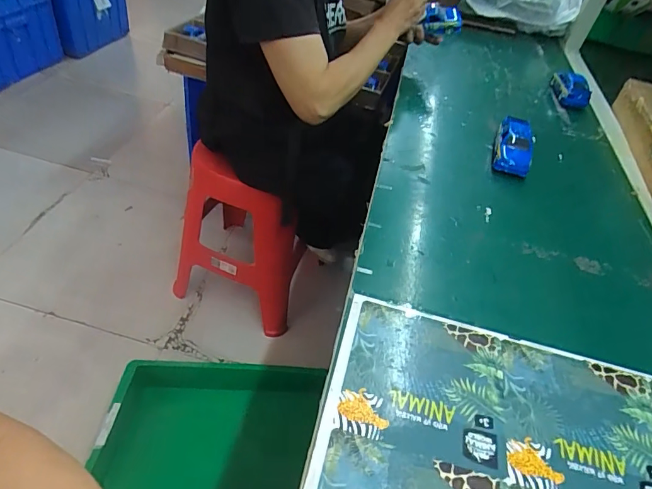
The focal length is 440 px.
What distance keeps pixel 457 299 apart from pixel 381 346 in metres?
0.113

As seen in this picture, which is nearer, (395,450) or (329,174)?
(395,450)

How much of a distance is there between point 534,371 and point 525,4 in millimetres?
964

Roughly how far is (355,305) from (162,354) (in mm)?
946

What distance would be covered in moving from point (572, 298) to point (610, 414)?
136 mm

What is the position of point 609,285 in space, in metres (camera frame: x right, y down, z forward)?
(0.335, 0.048, 0.520)

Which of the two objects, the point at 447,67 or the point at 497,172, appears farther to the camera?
the point at 447,67

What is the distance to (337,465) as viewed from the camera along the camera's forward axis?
0.340 metres

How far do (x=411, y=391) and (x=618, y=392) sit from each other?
0.203 meters

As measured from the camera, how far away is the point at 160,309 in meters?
1.364

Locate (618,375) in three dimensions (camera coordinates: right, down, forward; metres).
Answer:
(0.286, 0.128, 0.430)

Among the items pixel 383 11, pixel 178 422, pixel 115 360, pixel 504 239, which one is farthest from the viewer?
pixel 115 360

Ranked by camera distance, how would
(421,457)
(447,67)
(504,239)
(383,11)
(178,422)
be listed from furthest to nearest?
(178,422), (447,67), (383,11), (504,239), (421,457)

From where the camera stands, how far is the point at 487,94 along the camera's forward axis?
2.761ft

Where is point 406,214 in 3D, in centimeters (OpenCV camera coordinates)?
(10.6, -4.0, 57.8)

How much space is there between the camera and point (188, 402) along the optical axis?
105.4 cm

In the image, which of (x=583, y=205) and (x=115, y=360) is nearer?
(x=583, y=205)

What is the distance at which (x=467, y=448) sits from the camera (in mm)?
362

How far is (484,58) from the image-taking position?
35.90 inches

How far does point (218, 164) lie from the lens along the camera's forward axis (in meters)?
1.047

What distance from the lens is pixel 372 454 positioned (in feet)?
1.147

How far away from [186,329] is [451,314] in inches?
40.96

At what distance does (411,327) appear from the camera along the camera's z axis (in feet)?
1.455
